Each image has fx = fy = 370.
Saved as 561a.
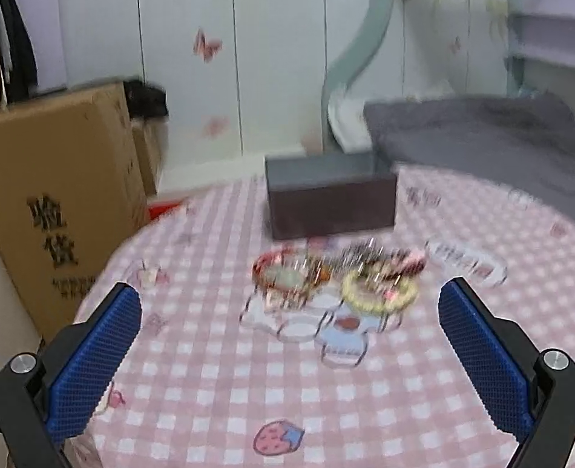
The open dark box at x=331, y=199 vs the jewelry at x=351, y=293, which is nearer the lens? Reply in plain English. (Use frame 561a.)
Comparing the open dark box at x=331, y=199 with the jewelry at x=351, y=293, the nearer to the camera is the jewelry.
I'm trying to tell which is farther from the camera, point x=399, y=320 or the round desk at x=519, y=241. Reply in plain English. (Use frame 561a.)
From the camera's viewpoint, the farther of point x=399, y=320 and the round desk at x=519, y=241 is the round desk at x=519, y=241.
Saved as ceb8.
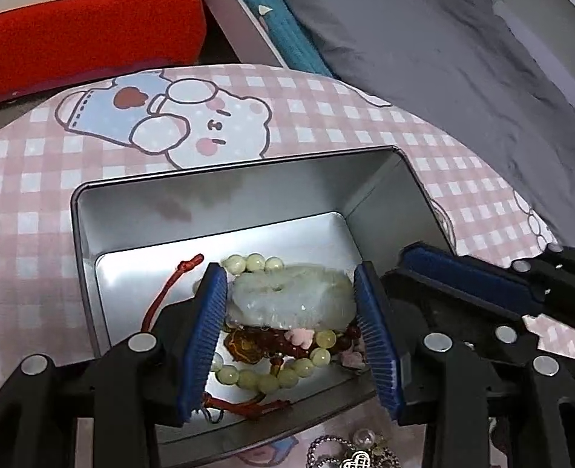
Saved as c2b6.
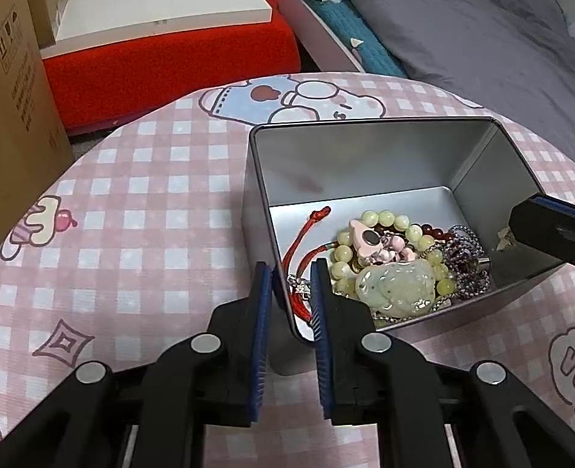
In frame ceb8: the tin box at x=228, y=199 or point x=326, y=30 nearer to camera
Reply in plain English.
In the comparison between the tin box at x=228, y=199 and point x=326, y=30, the closer to the camera is the tin box at x=228, y=199.
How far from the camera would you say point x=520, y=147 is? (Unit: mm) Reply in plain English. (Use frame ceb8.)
The z-distance from the camera to point x=520, y=147 is 719 millimetres.
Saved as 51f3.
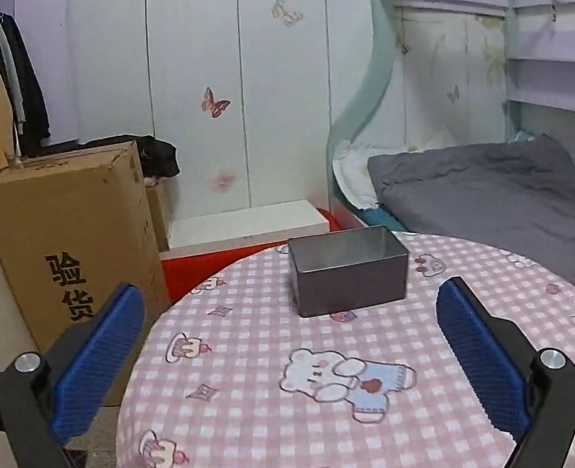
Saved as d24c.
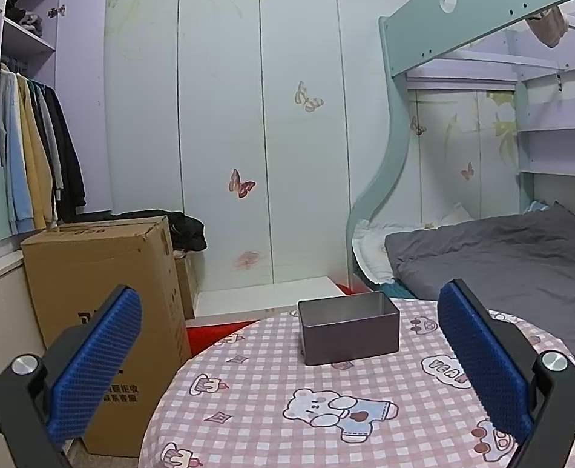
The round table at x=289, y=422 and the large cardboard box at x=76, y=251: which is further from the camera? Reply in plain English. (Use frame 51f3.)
Comparing the round table at x=289, y=422 with the large cardboard box at x=76, y=251, the object at greater depth is the large cardboard box.
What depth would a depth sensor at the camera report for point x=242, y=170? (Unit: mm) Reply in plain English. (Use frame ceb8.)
The picture puts point x=242, y=170 at a depth of 136 millimetres.
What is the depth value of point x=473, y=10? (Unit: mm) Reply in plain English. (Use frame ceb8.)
Along the camera's viewing axis, point x=473, y=10 is 1017 millimetres out.
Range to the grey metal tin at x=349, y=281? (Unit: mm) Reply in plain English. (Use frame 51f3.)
Relative to the camera, the grey metal tin at x=349, y=281 sits at a depth of 442 millimetres.
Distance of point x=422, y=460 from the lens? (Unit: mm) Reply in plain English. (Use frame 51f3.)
Judging by eye, point x=422, y=460 is 252 millimetres from the camera.
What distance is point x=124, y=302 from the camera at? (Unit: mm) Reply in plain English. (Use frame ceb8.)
Point x=124, y=302 sits 159 millimetres from the camera.
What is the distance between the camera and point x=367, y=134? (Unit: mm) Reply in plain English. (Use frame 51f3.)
The scene depth at point x=367, y=134 is 1696 millimetres.
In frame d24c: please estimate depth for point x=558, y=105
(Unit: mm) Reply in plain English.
Looking through the camera, point x=558, y=105 is about 1549 millimetres away.
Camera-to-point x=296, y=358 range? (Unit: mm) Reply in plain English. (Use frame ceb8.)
From where the picture was taken, point x=296, y=358 is about 167 millimetres away.
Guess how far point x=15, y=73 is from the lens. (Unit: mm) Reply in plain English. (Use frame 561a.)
From the lens, point x=15, y=73 is about 999 millimetres away.
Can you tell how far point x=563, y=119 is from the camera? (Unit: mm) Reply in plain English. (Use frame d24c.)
The depth of point x=563, y=119 is 1524 millimetres.
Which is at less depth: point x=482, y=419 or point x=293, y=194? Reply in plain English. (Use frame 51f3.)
Of the two, point x=482, y=419 and point x=293, y=194, the one nearest the camera is point x=482, y=419.
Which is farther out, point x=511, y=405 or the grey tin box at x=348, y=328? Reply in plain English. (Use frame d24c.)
Of point x=511, y=405 and the grey tin box at x=348, y=328, the one farther from the camera is the grey tin box at x=348, y=328.
